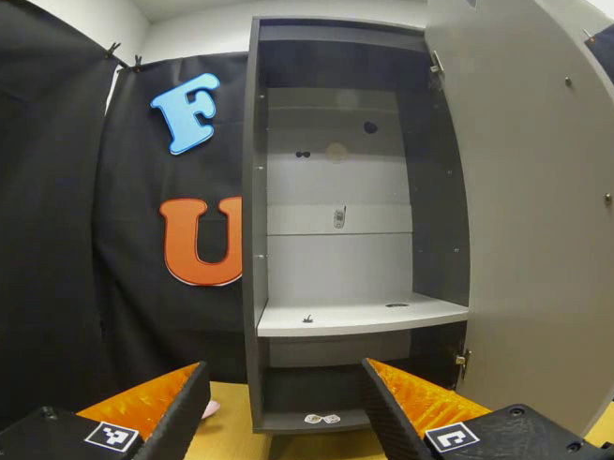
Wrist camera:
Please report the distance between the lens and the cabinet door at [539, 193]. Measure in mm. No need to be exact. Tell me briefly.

Somewhere near 293 mm.

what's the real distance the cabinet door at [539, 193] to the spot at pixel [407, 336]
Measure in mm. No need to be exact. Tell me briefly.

My estimate is 568 mm.

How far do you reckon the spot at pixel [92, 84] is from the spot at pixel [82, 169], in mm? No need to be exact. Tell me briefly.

Around 407 mm.

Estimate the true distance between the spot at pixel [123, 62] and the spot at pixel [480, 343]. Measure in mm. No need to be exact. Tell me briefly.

Straight line: 1669 mm.

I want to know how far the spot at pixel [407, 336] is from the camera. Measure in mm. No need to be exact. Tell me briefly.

Its depth is about 720 mm.

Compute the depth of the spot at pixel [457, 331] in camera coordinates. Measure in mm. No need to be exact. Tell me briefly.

I'd estimate 481 mm.

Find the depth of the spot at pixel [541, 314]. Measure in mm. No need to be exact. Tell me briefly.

The camera is 278 mm from the spot at pixel [541, 314].

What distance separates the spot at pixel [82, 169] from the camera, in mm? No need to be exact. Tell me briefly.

Estimated at 826 mm.

